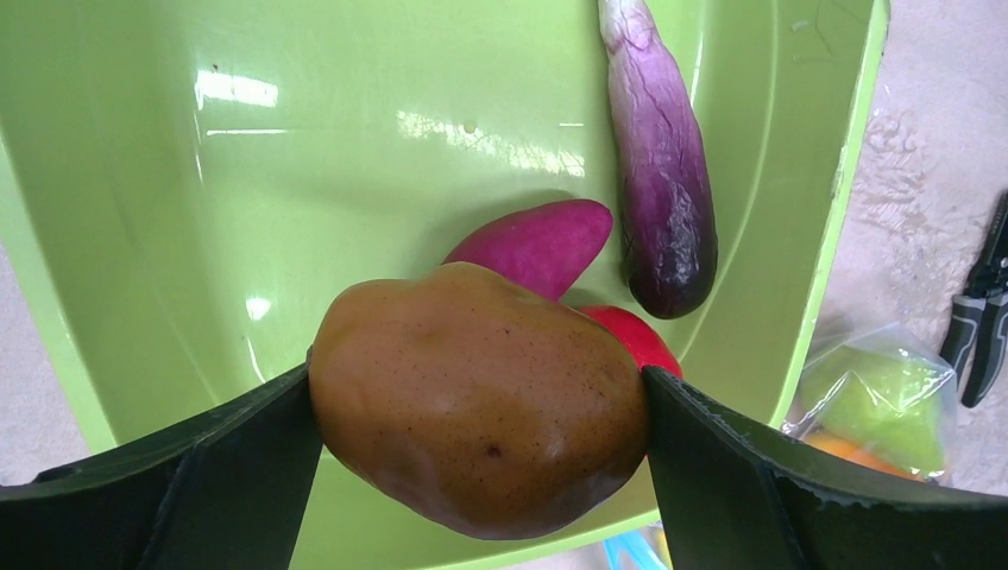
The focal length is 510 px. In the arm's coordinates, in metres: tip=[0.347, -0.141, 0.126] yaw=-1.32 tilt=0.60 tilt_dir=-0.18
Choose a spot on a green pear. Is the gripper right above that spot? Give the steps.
Green pear: at (869, 388)
Where the gripper would land: (485, 371)
Error right in the image ≈ 0.229 m
Error up in the image ≈ -0.065 m
Image right, in the arm's axes = (cos(yaw), sin(yaw)) = (cos(-1.32), sin(-1.32)) = (0.248, -0.969)
Image up, in the arm's axes = (-sin(yaw), cos(yaw)) = (0.969, 0.248)
Move = error right · image right + error up · image up = 0.229 · (0.248, -0.969) + (-0.065) · (0.969, 0.248) = (-0.006, -0.238) m
Goal = tip + move = (0.347, -0.141) + (-0.006, -0.238) = (0.341, -0.379) m
Length of the move = √((-0.006)² + (-0.238)²) = 0.238 m
Lined up (within 0.02 m)? 0.238 ≥ 0.02, so no
